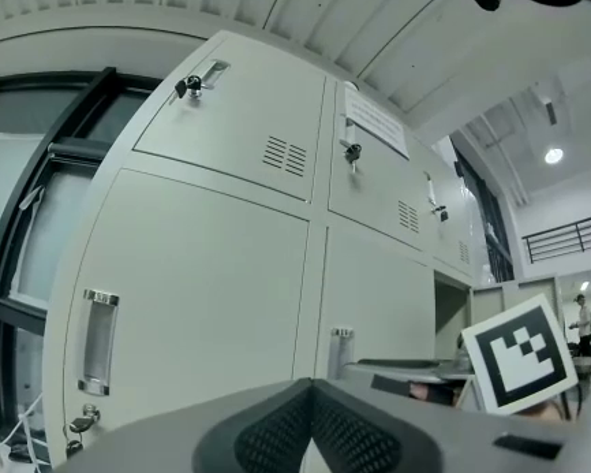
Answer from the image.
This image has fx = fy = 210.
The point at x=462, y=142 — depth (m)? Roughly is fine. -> 3.4
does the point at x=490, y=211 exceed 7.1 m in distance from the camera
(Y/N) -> N
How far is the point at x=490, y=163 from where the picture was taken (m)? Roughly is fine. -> 3.7
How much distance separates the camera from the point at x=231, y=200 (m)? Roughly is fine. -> 0.3
